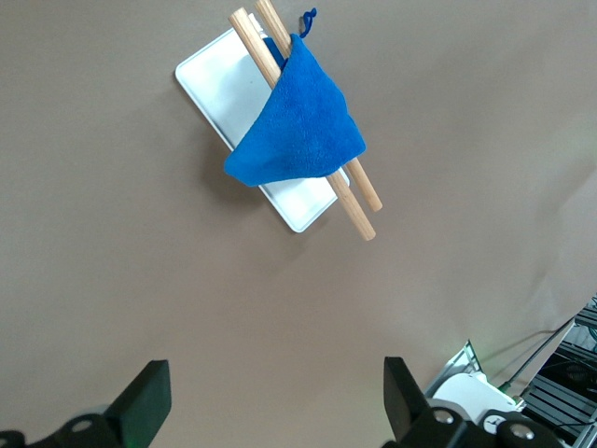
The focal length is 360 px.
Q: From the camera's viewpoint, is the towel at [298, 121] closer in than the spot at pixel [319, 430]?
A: Yes.
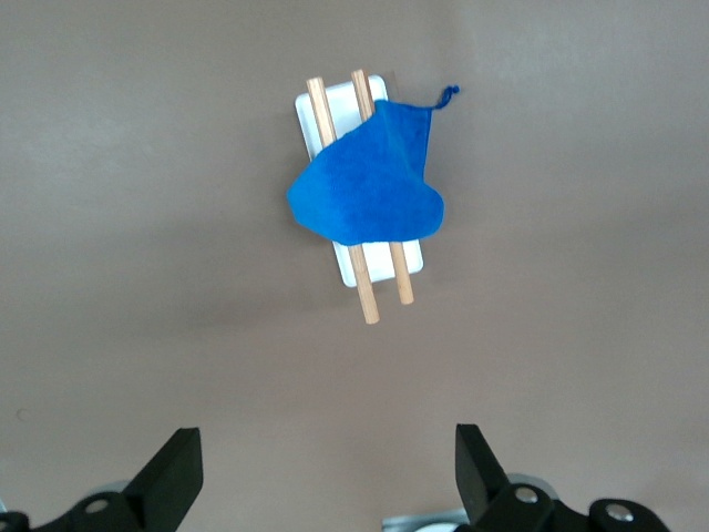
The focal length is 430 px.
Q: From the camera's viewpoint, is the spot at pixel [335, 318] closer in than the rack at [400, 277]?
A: No.
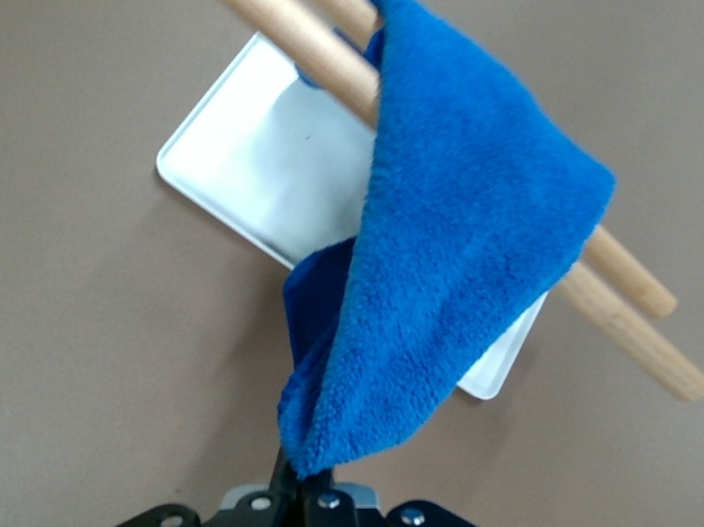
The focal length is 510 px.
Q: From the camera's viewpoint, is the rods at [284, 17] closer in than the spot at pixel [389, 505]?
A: Yes.
